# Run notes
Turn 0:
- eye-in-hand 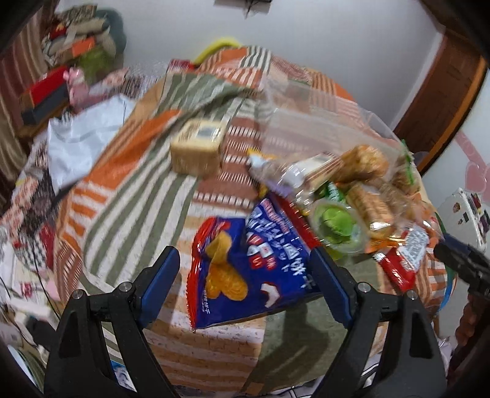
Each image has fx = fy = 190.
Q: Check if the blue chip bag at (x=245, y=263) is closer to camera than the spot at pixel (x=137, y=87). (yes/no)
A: yes
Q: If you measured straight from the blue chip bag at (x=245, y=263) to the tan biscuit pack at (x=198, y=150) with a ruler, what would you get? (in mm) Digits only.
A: 131
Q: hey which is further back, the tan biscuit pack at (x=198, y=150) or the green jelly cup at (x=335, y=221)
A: tan biscuit pack
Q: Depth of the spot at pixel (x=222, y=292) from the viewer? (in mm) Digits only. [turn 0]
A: 102
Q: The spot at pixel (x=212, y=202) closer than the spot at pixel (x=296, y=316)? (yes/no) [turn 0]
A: no
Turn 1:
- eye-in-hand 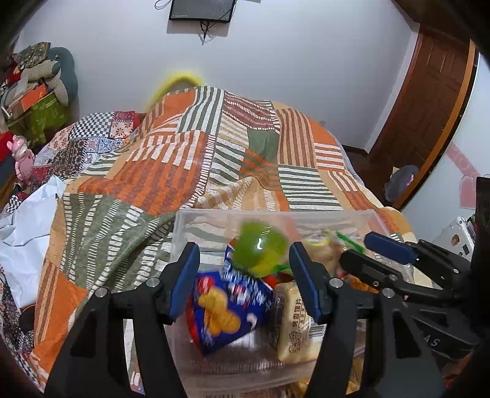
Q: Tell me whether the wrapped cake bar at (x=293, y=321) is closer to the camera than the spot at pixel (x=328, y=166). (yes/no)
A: yes
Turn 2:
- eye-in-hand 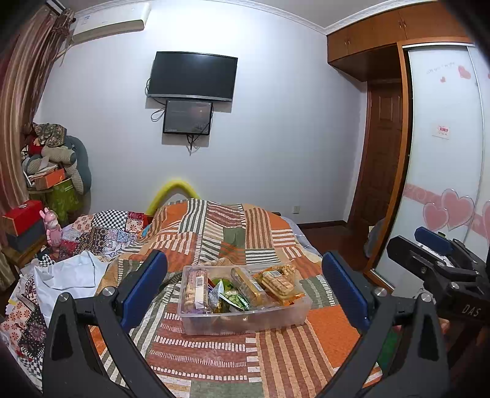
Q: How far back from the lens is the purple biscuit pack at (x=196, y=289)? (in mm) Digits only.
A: 323
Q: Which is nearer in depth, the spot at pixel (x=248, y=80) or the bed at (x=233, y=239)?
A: bed at (x=233, y=239)
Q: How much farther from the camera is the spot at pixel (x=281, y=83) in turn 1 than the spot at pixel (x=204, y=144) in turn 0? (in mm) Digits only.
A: 1088
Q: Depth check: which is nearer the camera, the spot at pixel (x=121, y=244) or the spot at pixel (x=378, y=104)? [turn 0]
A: spot at pixel (x=121, y=244)
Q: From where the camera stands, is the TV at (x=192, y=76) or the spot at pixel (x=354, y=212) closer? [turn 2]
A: TV at (x=192, y=76)
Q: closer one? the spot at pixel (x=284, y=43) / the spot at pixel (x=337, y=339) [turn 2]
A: spot at pixel (x=337, y=339)
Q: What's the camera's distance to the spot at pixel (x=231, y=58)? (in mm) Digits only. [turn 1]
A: 1065
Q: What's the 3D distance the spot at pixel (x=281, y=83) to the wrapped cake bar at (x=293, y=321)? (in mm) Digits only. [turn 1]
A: 1549
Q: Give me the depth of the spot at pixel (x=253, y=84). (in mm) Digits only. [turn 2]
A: 1509
